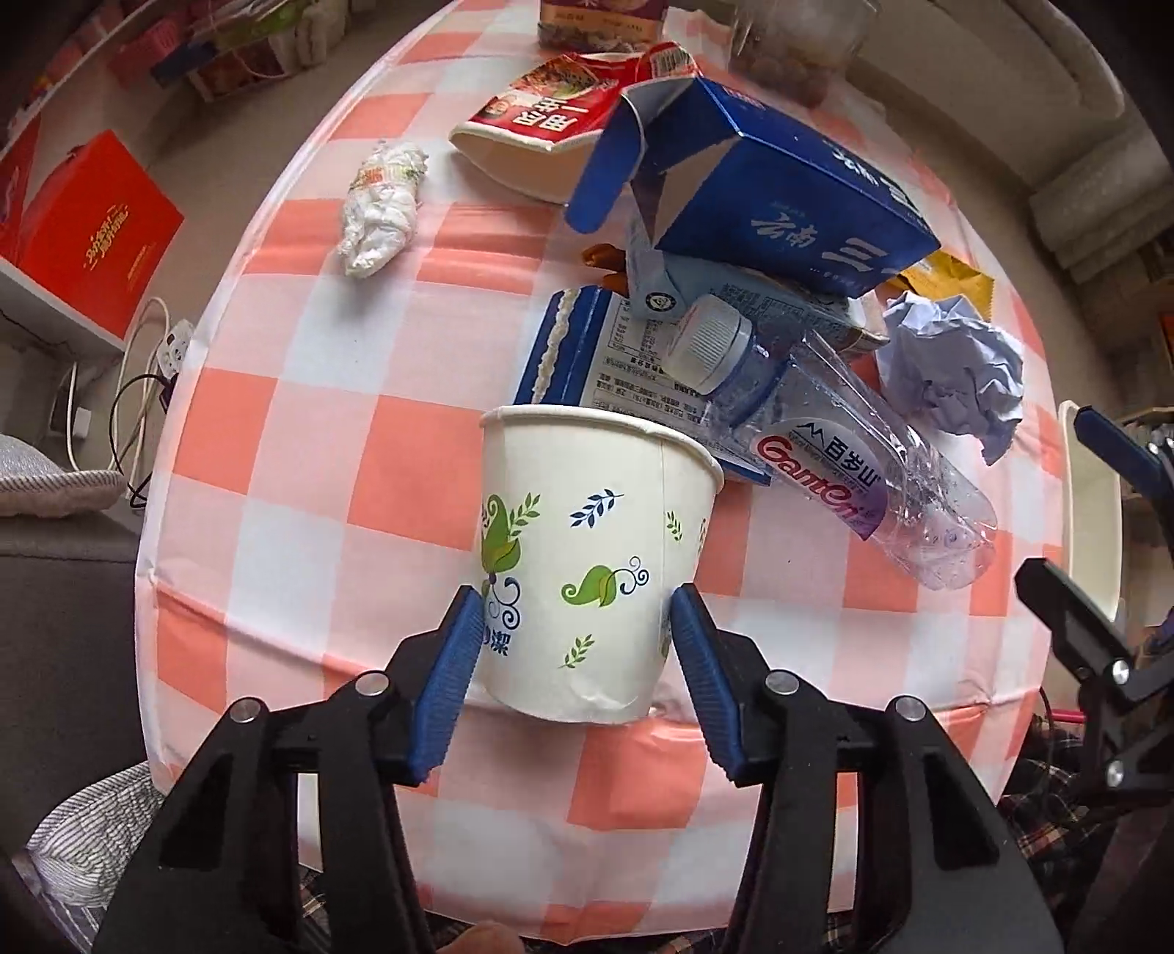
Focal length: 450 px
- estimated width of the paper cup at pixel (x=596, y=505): 6 centimetres.
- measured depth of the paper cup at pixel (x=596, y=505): 11 centimetres.
